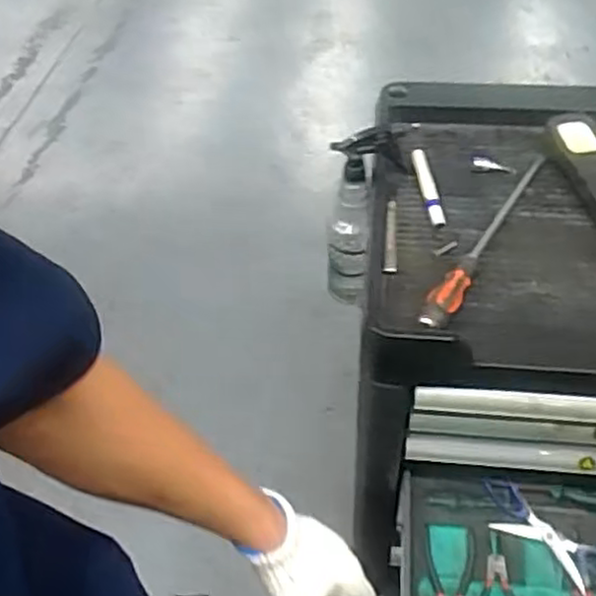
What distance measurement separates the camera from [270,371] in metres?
1.95

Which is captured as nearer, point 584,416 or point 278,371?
point 584,416

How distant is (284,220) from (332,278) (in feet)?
3.34

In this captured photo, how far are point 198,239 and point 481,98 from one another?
4.245 feet

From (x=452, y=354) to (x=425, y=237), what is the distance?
6.94 inches

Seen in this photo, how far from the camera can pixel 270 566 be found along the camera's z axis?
556 mm

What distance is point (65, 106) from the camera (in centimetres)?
222.1

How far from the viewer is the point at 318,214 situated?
202.1 centimetres

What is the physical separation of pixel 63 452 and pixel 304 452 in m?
1.46

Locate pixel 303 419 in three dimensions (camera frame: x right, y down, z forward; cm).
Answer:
(1.5, 32.2, 186.3)

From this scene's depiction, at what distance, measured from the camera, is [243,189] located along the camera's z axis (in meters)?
2.15

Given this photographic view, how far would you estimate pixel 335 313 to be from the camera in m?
1.87

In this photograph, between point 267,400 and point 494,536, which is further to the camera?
point 267,400

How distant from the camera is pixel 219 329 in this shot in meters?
2.05

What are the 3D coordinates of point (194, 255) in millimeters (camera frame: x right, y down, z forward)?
(-316, -129, 2137)

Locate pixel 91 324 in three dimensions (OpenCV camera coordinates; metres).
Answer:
(-0.105, 0.013, 0.354)

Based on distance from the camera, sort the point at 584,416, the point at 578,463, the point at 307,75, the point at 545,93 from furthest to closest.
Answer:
the point at 307,75, the point at 545,93, the point at 578,463, the point at 584,416

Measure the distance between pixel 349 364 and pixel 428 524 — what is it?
2.970 feet

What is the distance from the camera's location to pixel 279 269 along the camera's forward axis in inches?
79.40

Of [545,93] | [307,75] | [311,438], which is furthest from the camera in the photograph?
[307,75]

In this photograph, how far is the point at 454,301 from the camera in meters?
0.75

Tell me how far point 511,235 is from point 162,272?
1.46m

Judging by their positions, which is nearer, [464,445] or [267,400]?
[464,445]
